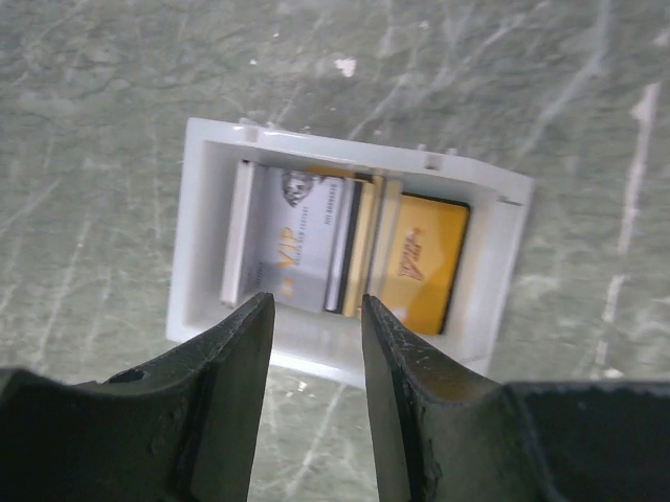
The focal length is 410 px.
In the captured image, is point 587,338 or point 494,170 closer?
point 494,170

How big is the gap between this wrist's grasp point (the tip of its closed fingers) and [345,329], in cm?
10.1

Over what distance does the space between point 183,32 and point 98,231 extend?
16.0cm

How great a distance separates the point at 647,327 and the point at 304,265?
21.7 centimetres

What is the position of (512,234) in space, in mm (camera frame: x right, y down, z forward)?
(97, -10, 223)

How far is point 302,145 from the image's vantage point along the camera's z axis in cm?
19.7

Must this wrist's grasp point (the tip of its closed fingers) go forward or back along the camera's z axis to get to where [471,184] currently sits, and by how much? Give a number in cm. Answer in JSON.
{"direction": "forward", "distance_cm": 6.1}

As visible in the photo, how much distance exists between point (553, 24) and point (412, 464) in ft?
0.883

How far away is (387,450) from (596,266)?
0.232 metres

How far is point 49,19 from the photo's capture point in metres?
0.297

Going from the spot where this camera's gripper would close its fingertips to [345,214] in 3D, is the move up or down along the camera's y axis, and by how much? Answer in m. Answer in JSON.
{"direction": "up", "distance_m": 0.043}

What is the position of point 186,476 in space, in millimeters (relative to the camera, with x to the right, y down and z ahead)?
(-24, 37, 67)

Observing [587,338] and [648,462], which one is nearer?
[648,462]

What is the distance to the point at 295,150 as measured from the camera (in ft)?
0.650

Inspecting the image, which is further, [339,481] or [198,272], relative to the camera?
[339,481]

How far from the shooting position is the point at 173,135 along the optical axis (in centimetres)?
29.2

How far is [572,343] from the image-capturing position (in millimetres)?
260

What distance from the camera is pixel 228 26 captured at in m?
0.274

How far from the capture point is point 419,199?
0.256 metres

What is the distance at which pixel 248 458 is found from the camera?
0.107 metres

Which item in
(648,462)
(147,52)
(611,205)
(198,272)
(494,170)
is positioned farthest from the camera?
(147,52)

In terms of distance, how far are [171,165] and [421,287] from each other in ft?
0.643

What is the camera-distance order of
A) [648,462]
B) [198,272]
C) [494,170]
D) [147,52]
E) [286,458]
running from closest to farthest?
1. [648,462]
2. [494,170]
3. [198,272]
4. [147,52]
5. [286,458]

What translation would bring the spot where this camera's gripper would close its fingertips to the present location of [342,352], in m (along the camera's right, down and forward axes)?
(0.003, 0.033, 0.064)

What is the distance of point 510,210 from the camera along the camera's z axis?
0.222 meters

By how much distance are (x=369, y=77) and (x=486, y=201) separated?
0.357 feet

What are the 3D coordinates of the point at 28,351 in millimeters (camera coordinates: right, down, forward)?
(-258, 83, 343)
